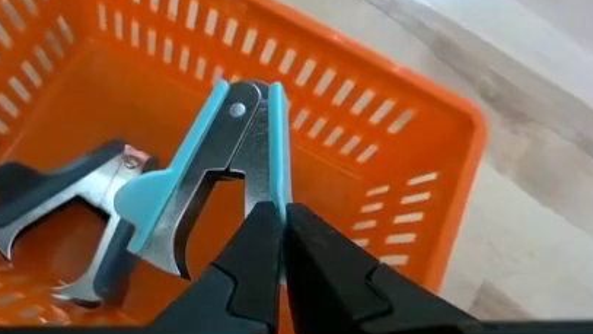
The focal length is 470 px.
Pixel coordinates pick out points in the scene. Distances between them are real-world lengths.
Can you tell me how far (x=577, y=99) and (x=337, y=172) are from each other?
12.9 cm

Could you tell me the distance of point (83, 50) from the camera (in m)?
0.17

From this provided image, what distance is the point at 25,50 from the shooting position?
5.80 inches

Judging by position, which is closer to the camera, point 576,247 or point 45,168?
point 45,168

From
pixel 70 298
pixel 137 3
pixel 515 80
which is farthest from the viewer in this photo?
pixel 515 80

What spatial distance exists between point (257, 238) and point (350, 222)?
0.10 metres

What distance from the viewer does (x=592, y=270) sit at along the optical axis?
21.0 centimetres

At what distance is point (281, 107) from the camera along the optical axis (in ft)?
0.42

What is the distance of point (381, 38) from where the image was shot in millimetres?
218

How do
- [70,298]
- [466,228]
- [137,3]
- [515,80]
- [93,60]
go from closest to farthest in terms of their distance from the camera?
[70,298]
[137,3]
[93,60]
[466,228]
[515,80]

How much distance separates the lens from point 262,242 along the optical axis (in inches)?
3.29

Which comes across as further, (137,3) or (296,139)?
(296,139)

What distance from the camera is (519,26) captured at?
240 mm

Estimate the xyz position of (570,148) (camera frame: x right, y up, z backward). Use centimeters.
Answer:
(12.2, 0.9, -22.6)

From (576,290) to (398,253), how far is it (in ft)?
0.35

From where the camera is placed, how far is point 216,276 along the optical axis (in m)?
0.07

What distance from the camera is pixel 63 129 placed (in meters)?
0.17

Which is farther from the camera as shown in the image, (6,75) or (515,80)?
(515,80)

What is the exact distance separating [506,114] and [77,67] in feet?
0.61

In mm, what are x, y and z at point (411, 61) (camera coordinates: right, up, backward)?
(51, 47, -218)

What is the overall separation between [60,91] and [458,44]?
17.6cm

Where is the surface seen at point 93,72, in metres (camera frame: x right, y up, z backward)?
(-0.079, 0.037, -0.176)

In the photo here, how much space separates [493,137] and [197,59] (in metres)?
0.13
